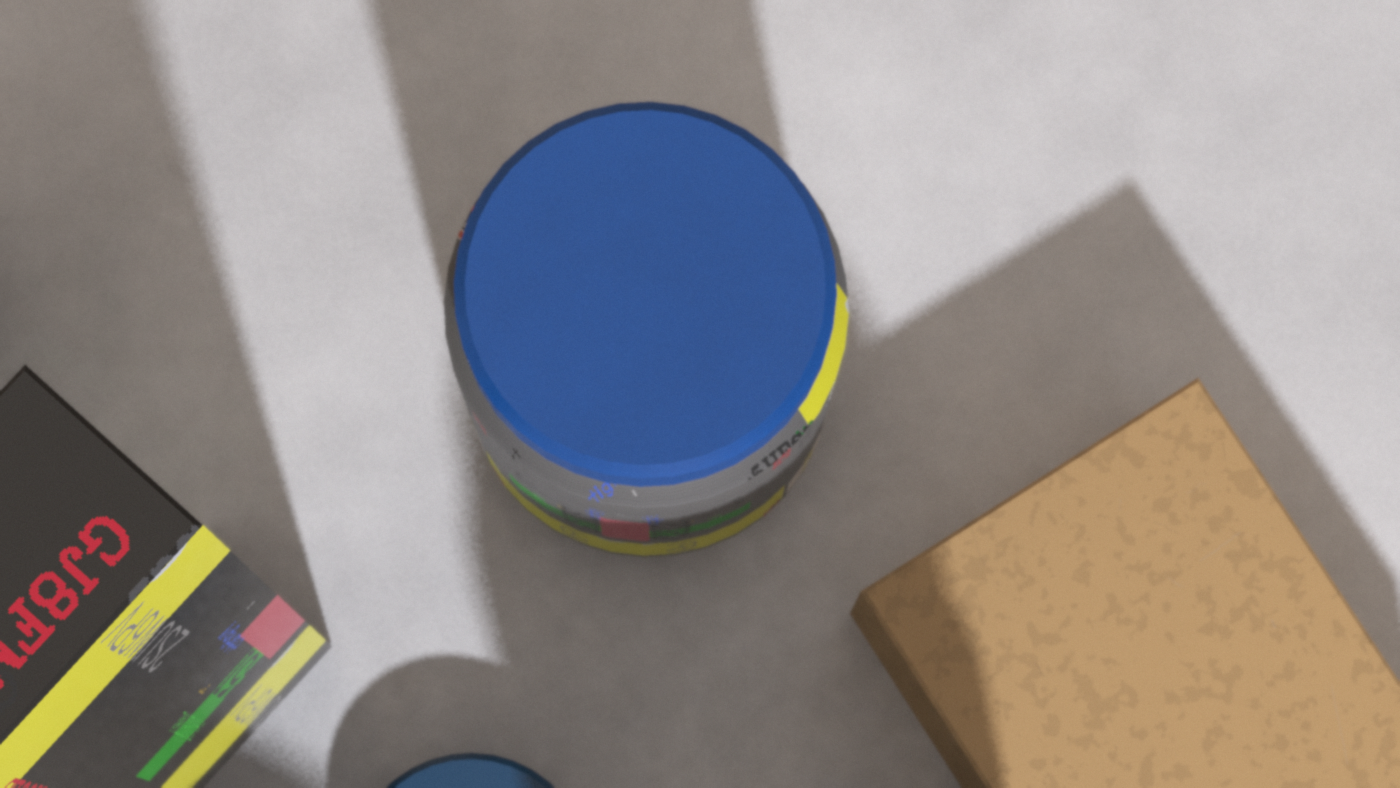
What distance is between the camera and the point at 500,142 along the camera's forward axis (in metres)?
0.733

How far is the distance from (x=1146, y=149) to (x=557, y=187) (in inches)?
6.18

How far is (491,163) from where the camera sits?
732 mm

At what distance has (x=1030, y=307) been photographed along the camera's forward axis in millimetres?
728

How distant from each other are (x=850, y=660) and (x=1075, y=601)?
0.196 feet

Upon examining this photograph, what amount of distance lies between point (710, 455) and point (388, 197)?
0.451ft

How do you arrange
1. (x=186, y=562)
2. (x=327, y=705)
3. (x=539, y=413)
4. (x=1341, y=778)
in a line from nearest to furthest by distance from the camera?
(x=186, y=562) → (x=539, y=413) → (x=1341, y=778) → (x=327, y=705)

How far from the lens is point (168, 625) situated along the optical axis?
555 mm

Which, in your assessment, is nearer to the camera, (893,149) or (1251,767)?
(1251,767)

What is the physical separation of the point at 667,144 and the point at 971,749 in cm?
12.8

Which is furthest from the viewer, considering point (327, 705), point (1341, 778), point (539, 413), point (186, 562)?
point (327, 705)

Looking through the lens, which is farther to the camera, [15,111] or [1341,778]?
[15,111]

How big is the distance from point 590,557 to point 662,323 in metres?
0.108

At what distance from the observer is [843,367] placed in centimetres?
72.6

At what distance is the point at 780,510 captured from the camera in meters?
0.722

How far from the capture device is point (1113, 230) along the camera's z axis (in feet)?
2.398

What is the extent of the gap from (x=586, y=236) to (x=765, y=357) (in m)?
0.037

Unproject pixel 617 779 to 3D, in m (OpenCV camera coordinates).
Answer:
(-0.016, 0.075, 0.713)

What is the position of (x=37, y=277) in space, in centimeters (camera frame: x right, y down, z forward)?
(-13.1, -2.3, 72.8)

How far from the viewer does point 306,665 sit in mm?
706

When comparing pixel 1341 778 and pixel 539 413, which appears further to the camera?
pixel 1341 778

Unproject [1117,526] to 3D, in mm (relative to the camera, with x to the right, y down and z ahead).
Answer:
(77, 24, 677)

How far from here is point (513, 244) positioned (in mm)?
625
